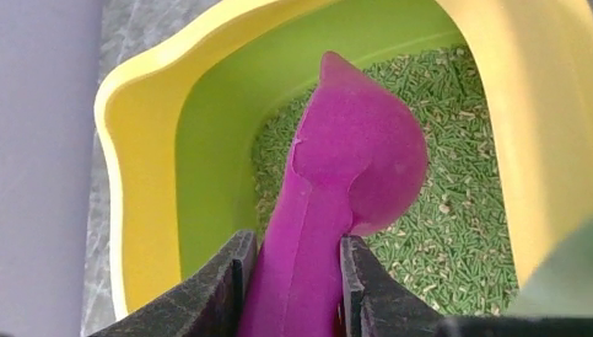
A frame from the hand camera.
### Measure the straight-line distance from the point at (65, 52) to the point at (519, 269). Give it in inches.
21.4 inches

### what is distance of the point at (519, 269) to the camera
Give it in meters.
0.171 meters

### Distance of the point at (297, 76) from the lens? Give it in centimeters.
38.1 centimeters

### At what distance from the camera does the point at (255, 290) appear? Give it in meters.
0.124 meters

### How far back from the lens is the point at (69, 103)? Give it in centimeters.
58.6 centimeters

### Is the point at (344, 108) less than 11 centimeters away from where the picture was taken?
no

